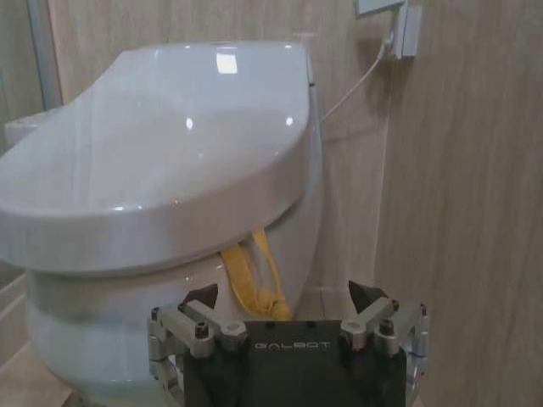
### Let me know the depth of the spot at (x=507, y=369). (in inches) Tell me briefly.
From where the picture was taken, the spot at (x=507, y=369) is about 14in away.

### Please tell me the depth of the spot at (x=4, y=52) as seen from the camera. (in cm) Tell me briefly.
The camera sees the spot at (x=4, y=52) at a depth of 74cm.

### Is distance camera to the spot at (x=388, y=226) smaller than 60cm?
no

